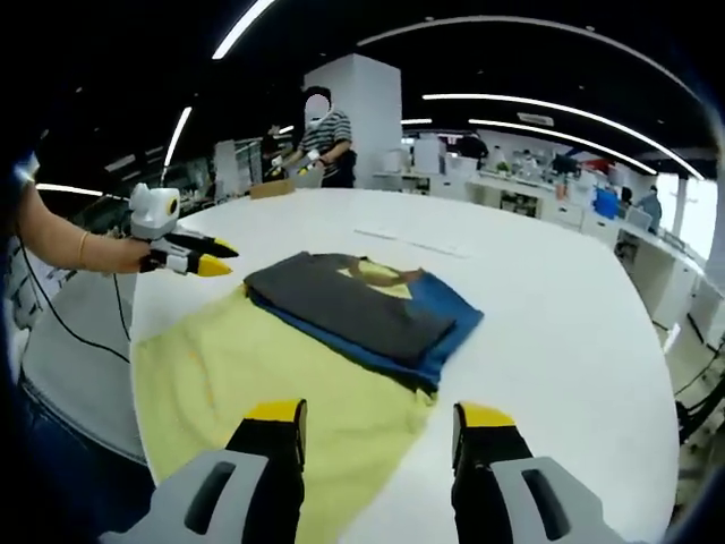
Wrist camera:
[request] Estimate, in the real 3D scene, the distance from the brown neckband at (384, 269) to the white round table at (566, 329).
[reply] It's about 0.30 m.
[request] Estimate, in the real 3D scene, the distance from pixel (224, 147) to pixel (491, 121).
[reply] It's about 6.36 m.
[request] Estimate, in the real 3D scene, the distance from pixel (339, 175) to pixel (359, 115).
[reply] It's about 1.51 m.
